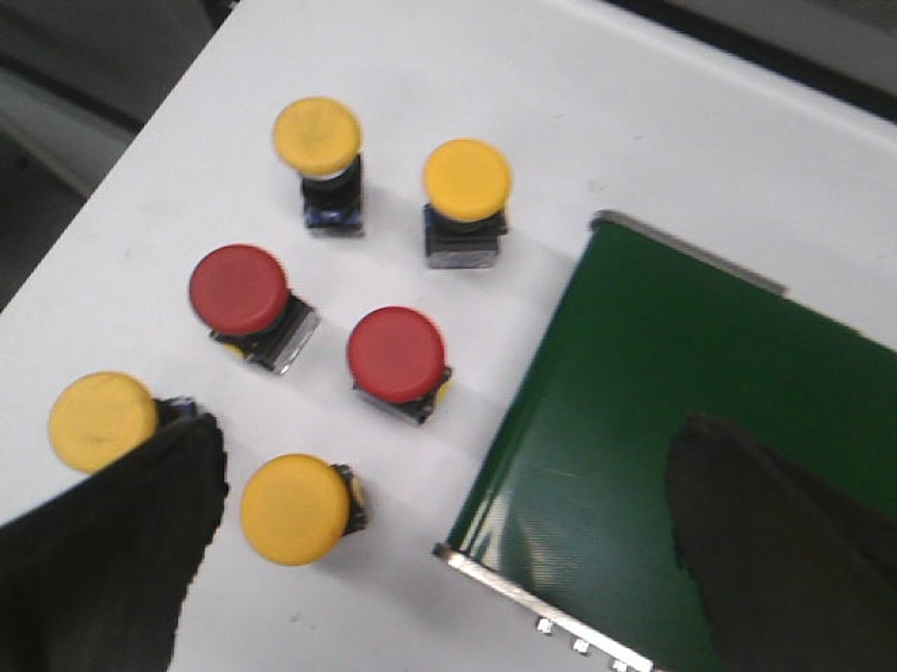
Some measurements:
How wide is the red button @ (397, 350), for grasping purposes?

Roughly 3.6 centimetres.

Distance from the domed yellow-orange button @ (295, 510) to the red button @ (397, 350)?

Roughly 6.8 centimetres.

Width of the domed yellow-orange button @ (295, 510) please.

Roughly 3.8 centimetres.

